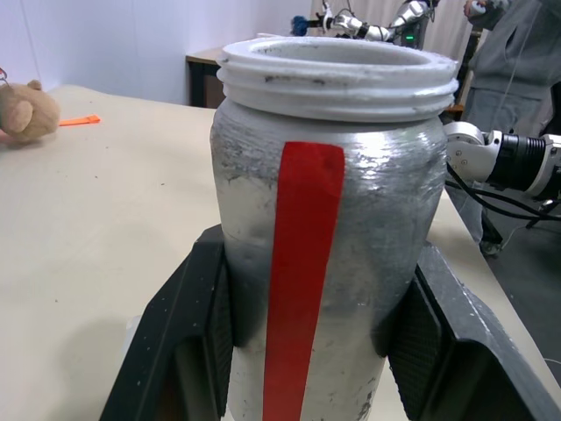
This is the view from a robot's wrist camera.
Q: What is the direct line distance between the surface at column 420, row 319 and the surface at column 477, row 254?
A: About 356mm
Q: between the surface at column 283, row 43 and the surface at column 477, row 254 which is further from camera
A: The surface at column 477, row 254
Q: is the surface at column 294, row 406 closer than 170mm to the camera
Write 1 for yes and 0 for no.
A: 1
Q: dist the surface at column 283, row 43 to the surface at column 351, row 289?
A: About 57mm
Q: Depth reading at the surface at column 420, row 319?
A: About 65mm
Q: Tell me the distance from the camera to the surface at column 372, row 190.
A: About 56mm
Q: From where this photo was taken, how far away is the surface at column 321, row 372?
A: About 73mm
Q: How far apart are the surface at column 372, row 190 and the surface at column 321, row 372 in real space, point to point?
A: About 42mm
